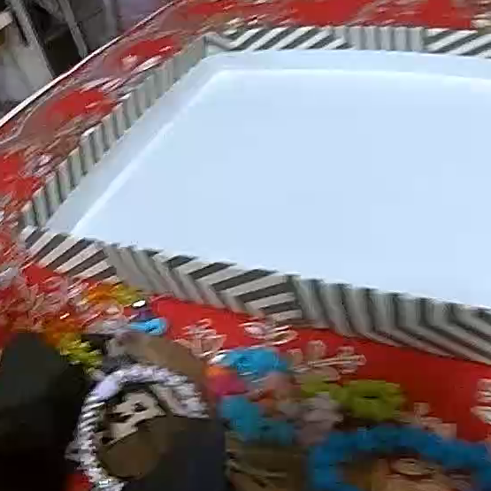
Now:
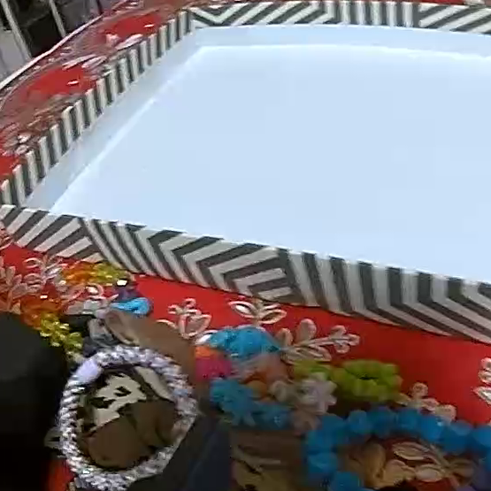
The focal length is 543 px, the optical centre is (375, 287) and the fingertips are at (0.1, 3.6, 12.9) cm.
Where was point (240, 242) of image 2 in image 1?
[251, 268]
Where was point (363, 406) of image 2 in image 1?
[367, 424]
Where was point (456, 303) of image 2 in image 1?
[455, 327]
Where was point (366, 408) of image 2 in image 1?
[370, 425]
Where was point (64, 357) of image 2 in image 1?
[83, 375]
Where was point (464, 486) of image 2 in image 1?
out of view
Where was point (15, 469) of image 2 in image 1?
[36, 478]
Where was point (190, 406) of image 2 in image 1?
[203, 422]
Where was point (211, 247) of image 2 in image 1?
[224, 271]
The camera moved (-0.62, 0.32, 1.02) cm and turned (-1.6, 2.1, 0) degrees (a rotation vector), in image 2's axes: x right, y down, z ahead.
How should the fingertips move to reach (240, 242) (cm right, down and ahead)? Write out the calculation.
In image 1: (251, 268)
Lens distortion: small
Without the rotation = (251, 268) rotated by (1.6, -2.1, 0) degrees = (230, 253)
Shift in y = 253 - 242 = 11 px
Pixels from centre = 253 - 287 = -34 px
Depth = (focal length * move down - pixels from centre * move ahead) / shift = (543 * 0.32 - (-34) * 1.02) / 11 = (173.76 - (-34.68)) / 11 = 208.44 / 11 = 18.9 cm
Right of the camera: about -4.9 cm
Down from the camera: about -1.6 cm
From the fingertips = (right, down, depth) - fingertips = (-4.9, -1.6, 18.9) - (0.1, 3.6, 12.9) = (-5.0, -5.2, 6.0) cm
Between the fingers? no
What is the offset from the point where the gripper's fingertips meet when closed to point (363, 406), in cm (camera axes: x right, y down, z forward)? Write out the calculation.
In image 1: (367, 424)
Lens distortion: small
Without the rotation = (367, 424) rotated by (1.6, -2.1, 0) degrees = (347, 408)
Shift in x = 347 - 363 = -16 px
Pixels from centre = 347 - 375 = -28 px
Depth = (focal length * move right - pixels from centre * move ahead) / shift = (543 * (-0.62) - (-28) * 1.02) / (-16) = (-336.66 - (-28.56)) / (-16) = -308.1 / (-16) = 19.3 cm
Right of the camera = (x - centre x) * depth / focal length = (363 - 375) * 19.3 / 543 = -0.4 cm
Down from the camera = (y - centre y) * depth / focal length = (406 - 287) * 19.3 / 543 = 4.2 cm
From the fingertips = (right, down, depth) - fingertips = (-0.4, 4.2, 19.3) - (0.1, 3.6, 12.9) = (-0.5, 0.6, 6.4) cm
Between the fingers? no
